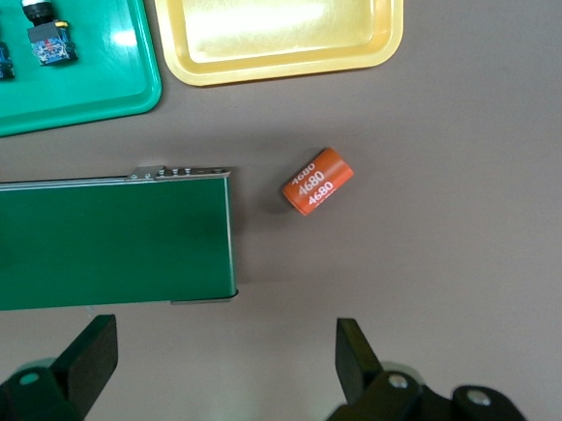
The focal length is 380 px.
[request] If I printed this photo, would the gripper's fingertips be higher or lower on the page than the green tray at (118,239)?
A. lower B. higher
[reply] A
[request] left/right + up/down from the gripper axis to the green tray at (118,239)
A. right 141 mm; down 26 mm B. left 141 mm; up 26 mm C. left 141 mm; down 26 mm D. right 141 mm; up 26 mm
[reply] C
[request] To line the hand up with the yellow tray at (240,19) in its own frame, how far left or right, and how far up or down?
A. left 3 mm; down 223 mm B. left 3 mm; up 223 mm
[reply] B
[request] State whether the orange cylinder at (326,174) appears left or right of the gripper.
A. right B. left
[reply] A
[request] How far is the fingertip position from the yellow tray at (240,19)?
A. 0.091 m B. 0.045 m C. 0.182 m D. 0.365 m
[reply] D
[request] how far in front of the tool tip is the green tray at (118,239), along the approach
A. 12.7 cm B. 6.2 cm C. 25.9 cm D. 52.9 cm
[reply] C
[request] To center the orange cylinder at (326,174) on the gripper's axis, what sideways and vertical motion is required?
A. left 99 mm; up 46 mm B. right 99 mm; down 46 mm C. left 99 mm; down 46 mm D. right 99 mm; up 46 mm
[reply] D
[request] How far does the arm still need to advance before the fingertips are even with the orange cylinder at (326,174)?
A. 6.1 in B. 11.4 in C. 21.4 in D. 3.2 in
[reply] B
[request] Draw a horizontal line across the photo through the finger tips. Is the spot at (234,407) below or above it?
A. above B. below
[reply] B
